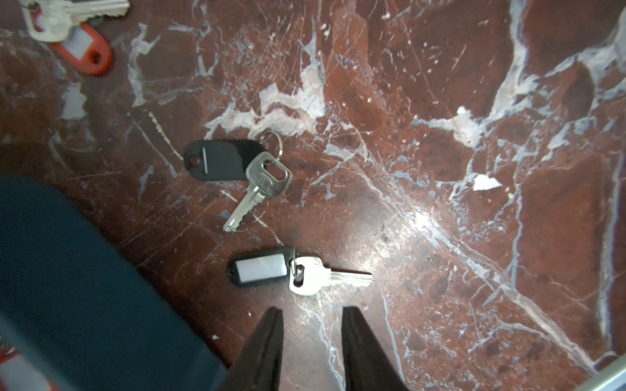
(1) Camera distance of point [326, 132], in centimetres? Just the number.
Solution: 13.0
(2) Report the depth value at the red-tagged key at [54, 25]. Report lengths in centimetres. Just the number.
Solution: 11.9
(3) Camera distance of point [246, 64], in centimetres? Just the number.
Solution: 12.6
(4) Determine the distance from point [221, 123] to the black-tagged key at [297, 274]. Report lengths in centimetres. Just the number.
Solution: 9.7
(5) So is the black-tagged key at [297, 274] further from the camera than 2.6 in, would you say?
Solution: Yes.
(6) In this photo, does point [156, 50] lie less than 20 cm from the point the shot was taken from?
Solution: Yes.
